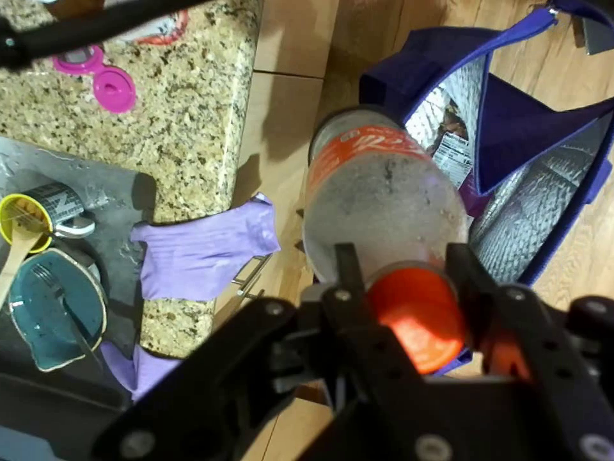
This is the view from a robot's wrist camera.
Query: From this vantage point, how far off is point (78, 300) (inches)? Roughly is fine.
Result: Depth: 31 inches.
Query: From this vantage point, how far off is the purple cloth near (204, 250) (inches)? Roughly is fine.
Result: Depth: 24 inches.
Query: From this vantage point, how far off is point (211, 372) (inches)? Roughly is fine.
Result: Depth: 4 inches.
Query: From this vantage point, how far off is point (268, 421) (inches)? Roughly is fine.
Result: Depth: 5 inches.
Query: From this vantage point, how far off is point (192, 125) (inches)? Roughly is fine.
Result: Depth: 22 inches.
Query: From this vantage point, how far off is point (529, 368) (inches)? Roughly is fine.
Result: Depth: 4 inches.
